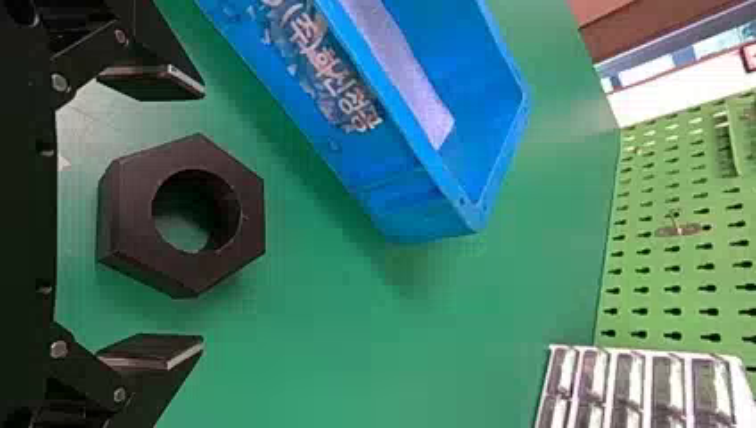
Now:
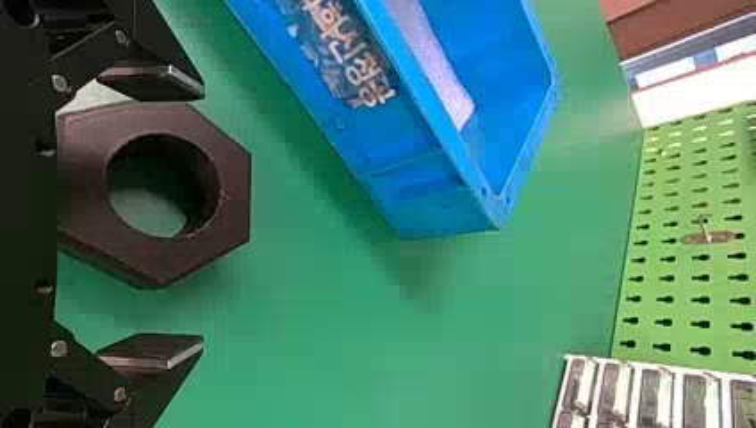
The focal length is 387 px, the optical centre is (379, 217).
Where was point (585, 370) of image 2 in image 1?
[567, 358]
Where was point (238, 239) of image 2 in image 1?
[254, 253]
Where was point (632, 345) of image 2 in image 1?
[612, 334]
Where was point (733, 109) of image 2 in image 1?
[701, 108]
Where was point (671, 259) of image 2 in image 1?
[646, 252]
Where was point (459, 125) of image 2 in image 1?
[437, 142]
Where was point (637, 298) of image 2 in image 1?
[616, 290]
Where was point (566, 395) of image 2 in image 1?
[550, 381]
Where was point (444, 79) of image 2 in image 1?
[425, 99]
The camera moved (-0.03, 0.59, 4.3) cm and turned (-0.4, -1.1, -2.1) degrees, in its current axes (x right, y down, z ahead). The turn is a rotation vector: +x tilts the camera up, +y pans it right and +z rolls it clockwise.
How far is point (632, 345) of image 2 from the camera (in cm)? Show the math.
In image 1: (612, 334)
Lens distortion: small
With the camera's turn undone = (612, 334) rotated by (0.4, 1.1, 2.1) degrees = (617, 341)
Shift in x = 617 − 632 = -15 px
Pixels from centre = 617 − 379 = 238 px
Depth = (focal length × move right − pixels from centre × move ahead) / shift = (387 × (-0.03) − 238 × 4.3) / (-15) = (-11.61 − 1023.4) / (-15) = -1035.01 / (-15) = 69.0 cm
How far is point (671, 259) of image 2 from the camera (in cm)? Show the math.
In image 1: (646, 252)
Lens distortion: small
With the camera's turn undone = (646, 252) rotated by (0.4, 1.1, 2.1) degrees = (655, 260)
Shift in x = 655 − 671 = -16 px
Pixels from centre = 655 − 379 = 276 px
Depth = (focal length × move right − pixels from centre × move ahead) / shift = (387 × (-0.03) − 276 × 4.3) / (-16) = (-11.61 − 1186.8) / (-16) = -1198.41 / (-16) = 74.9 cm
